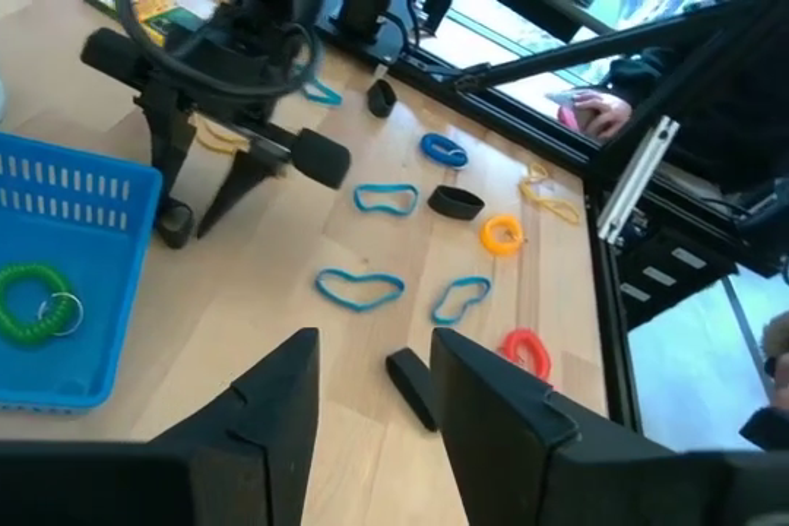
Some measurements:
Operator: If the camera panned left, would the green coil's distance from the centre of the view grow?
Robot: no
Operator: Someone directly behind the camera, looking where it looks, wants to face the green coil. Should they turn right or left?
Robot: left
